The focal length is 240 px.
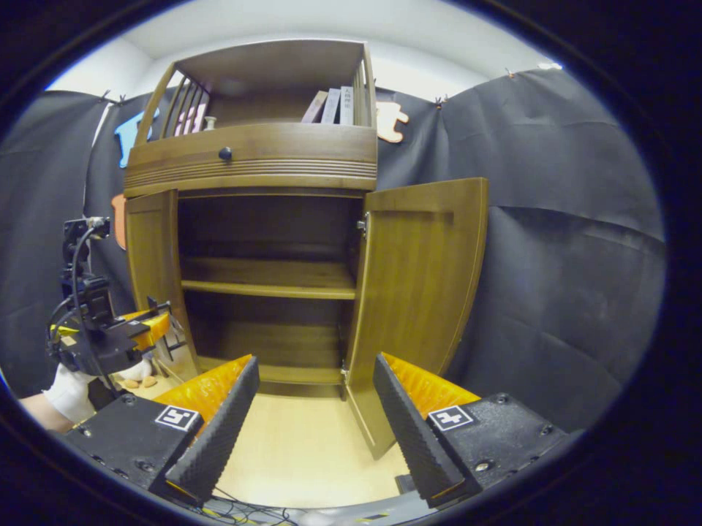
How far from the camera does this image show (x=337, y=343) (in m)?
0.72

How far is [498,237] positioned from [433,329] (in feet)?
2.46

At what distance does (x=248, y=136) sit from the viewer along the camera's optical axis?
352 millimetres

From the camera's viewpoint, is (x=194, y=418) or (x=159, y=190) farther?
(x=159, y=190)

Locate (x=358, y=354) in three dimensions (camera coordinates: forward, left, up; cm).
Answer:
(47.3, -2.2, -22.6)

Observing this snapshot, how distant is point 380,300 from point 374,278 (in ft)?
0.15

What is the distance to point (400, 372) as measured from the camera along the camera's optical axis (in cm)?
12.5

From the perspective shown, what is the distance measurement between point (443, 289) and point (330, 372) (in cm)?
48.7

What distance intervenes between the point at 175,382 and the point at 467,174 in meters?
1.44

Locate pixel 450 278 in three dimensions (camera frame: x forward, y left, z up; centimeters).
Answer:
(20.7, -9.6, -1.6)

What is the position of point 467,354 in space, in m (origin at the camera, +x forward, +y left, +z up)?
(0.876, -0.539, -0.450)

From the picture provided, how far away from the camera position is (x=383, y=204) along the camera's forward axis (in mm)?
358

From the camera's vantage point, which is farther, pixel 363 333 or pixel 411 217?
pixel 363 333

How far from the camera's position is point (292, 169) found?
15.04 inches

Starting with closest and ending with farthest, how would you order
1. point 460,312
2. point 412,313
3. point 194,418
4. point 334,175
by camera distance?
point 194,418, point 460,312, point 412,313, point 334,175

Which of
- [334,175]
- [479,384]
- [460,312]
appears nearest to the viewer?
[460,312]

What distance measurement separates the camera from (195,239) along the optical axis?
67.7 centimetres

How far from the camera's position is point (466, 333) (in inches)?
35.78

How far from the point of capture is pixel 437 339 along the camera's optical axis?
0.717 ft

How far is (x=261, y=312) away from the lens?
2.651 feet

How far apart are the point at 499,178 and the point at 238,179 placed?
0.88m

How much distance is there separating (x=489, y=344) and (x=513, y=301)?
223mm

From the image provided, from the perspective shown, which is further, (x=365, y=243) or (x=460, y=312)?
(x=365, y=243)
